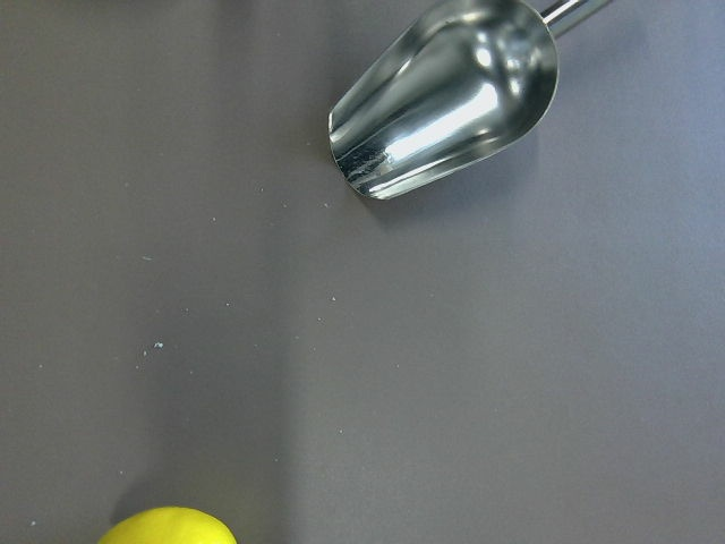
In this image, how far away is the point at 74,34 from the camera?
1.164 feet

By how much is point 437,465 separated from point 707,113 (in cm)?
29.9

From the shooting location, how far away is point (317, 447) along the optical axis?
1.134 feet

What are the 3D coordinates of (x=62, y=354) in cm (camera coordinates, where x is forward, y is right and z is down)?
(34.7, -19.9, 5.6)

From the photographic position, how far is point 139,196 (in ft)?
1.15

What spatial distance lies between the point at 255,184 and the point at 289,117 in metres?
0.05

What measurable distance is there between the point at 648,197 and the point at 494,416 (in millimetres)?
180

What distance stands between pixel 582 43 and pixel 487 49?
81mm

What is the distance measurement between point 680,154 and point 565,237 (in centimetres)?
9.7

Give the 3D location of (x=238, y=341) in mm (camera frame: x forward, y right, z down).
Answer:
(348, -83, 47)

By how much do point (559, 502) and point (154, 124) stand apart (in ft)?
1.21

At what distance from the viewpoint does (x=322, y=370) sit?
0.35 m

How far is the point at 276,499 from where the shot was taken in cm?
34.4

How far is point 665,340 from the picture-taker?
13.73 inches

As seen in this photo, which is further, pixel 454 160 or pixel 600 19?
pixel 600 19

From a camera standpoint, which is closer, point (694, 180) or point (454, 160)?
point (454, 160)

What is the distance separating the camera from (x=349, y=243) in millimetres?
351

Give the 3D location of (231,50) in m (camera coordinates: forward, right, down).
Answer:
(0.355, -0.090, -0.149)

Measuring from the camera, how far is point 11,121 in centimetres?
35.2

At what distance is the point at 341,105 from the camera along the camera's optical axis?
0.33 meters
